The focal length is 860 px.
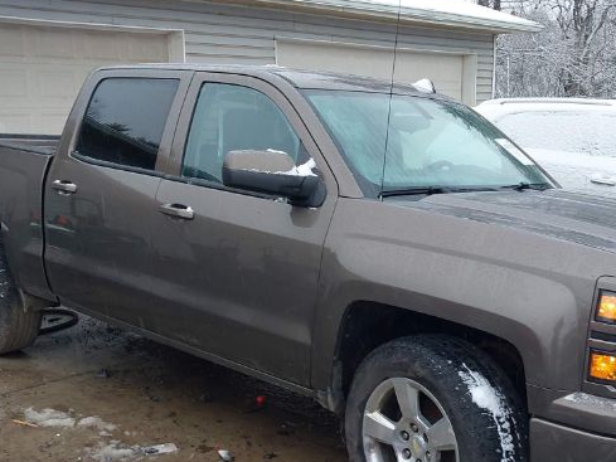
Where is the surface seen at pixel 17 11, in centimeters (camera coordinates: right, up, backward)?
(-296, 222, -905)

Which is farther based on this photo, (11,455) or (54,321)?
(54,321)

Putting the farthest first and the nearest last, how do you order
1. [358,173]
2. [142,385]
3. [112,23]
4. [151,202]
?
[112,23], [142,385], [151,202], [358,173]

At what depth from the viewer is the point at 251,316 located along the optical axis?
3.94 m

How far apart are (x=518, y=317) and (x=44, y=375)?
143 inches

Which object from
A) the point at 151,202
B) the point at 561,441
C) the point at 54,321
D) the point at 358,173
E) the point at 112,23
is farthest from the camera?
the point at 112,23

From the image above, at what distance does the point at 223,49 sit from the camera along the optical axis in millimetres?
10892

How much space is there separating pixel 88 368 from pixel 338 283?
9.23 ft

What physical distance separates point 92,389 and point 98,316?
2.16 feet

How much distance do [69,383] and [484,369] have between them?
3.17 meters

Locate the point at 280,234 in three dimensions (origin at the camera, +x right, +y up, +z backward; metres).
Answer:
(-0.12, -0.02, -3.82)

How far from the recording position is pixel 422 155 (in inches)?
163

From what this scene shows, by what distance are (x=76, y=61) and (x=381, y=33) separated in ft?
15.3

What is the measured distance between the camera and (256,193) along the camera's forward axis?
157 inches

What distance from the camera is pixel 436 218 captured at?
3362mm

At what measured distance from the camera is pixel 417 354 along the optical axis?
128 inches

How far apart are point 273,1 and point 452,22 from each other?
135 inches

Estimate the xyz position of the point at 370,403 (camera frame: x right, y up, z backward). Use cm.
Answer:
(26, -71, -347)

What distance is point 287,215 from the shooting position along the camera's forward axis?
3829 millimetres

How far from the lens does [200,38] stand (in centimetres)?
1064

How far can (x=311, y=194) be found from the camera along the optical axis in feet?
12.2

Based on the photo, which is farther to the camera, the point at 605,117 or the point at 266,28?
the point at 266,28
